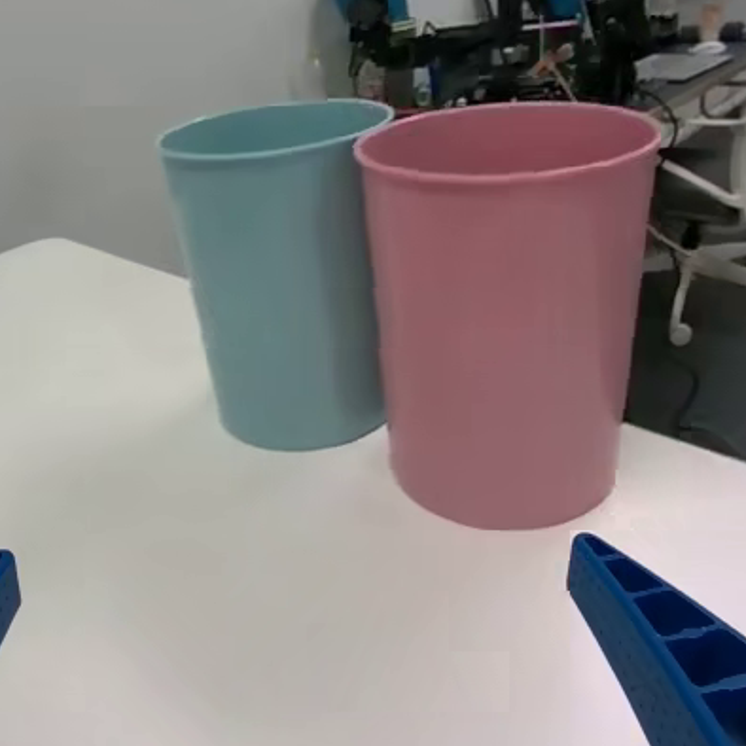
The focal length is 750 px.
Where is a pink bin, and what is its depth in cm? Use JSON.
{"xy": [506, 279], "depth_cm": 36.9}
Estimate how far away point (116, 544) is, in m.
0.48
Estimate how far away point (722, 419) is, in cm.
183.8
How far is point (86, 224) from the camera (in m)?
1.69
